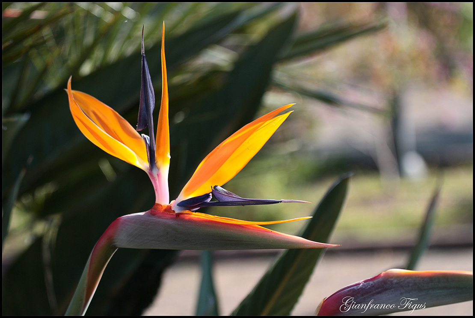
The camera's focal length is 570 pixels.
Determine whether the bird of paradise flower located at (190,198) is wider than 0.41 metres.
[1] Yes [2] No
=> [2]
What's the real length of the orange sepal located at (233,154), longest dimension?
[1] 0.035 metres [2] 0.020 metres [3] 0.063 metres [4] 0.111 metres
=> [4]
For my lab report, what is the width of the red and white bud sheath located at (176,237)?
[1] 0.055 metres [2] 0.031 metres
=> [2]
Okay, and how long is the red and white bud sheath located at (176,237)?
[1] 0.153 metres [2] 0.073 metres
=> [1]
